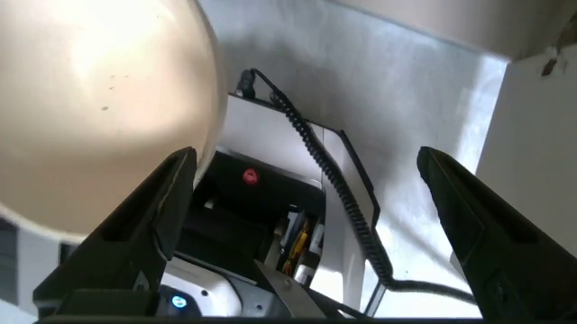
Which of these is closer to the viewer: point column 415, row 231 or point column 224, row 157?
Point column 224, row 157 is closer.
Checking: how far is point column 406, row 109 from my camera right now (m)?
0.700 m.
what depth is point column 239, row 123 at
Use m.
0.499 m from the camera.
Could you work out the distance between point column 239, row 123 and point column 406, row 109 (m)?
Looks like 0.421 m.
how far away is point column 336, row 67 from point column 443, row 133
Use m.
My estimate is 0.299 m.
